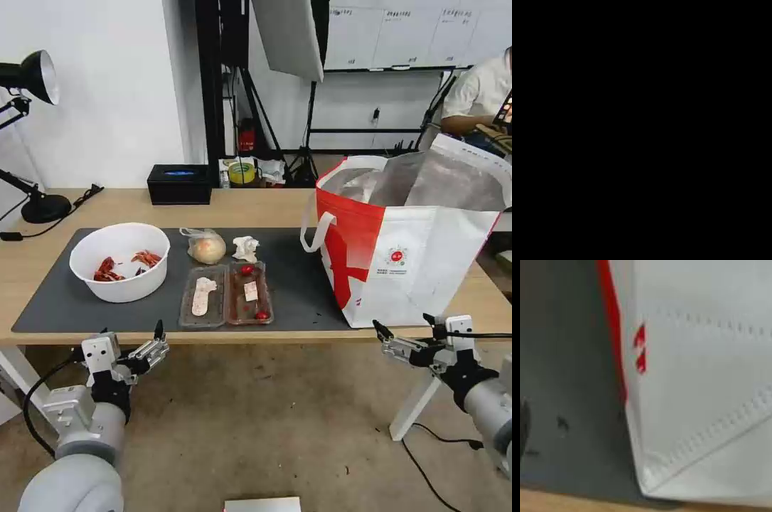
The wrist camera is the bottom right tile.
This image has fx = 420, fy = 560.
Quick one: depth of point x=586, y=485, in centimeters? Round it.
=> 28 cm.
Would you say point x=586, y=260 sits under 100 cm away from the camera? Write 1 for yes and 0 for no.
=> 1
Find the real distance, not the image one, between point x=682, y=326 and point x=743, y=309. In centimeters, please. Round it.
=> 3 cm.
